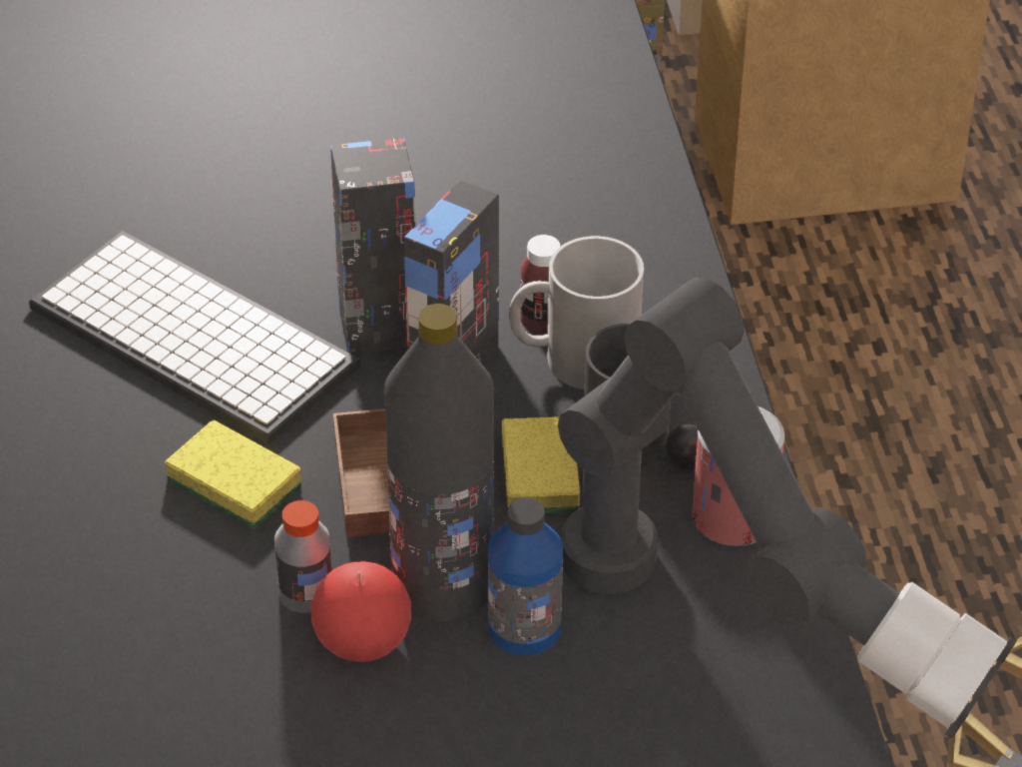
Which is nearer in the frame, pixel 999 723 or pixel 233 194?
pixel 233 194

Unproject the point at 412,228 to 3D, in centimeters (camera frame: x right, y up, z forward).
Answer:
(-8.9, 14.0, 243.9)

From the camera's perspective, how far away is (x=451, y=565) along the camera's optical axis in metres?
2.249

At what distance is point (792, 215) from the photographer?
152.18 inches

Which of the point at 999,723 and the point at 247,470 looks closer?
the point at 247,470

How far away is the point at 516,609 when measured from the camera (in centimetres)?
223.1

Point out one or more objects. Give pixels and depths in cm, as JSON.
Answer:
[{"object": "sponge", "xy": [234, 474], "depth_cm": 238.7}]

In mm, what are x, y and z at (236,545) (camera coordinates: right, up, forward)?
(-240, -142, 2358)

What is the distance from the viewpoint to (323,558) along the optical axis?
2269mm

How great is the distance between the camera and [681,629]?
229.1cm

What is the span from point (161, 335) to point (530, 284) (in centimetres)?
35.5

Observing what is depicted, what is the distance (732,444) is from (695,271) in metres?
0.588

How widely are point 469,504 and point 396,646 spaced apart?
14.2cm

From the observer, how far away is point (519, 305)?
2.469 metres

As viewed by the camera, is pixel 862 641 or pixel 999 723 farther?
pixel 999 723

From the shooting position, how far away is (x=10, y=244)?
2.646 m

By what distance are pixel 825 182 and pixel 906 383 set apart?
360mm

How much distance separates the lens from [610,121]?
2789 mm
